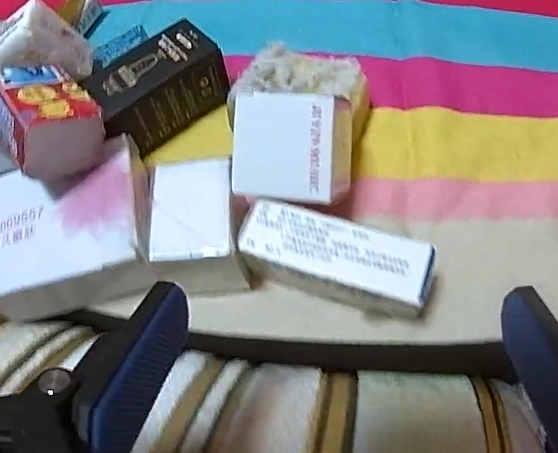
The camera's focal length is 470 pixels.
Estimate the distance between the camera and pixel (459, 273). Give it in centimetres.
19 cm.
Camera distance of pixel (437, 47) (centimetres)?
26 cm.
does pixel (305, 375) exceed 31 cm in distance from the camera
No.
By how much does the camera's distance to pixel (500, 115) exceed its distance to pixel (177, 183) (centimetres)?
5 cm.
Depth check: which is nearer the camera, pixel (208, 396) or pixel (408, 207)?
Pixel (208, 396).
how far apart pixel (305, 375) and pixel (500, 115)
Give it in centimetres.
17 cm.
Not the pixel distance, the real one: how far is pixel (437, 47) from pixel (208, 396) (centimetres)?
24 cm.
What is the true 3D distance from pixel (459, 273) to pixel (177, 183) (centimetres)?
13 cm.
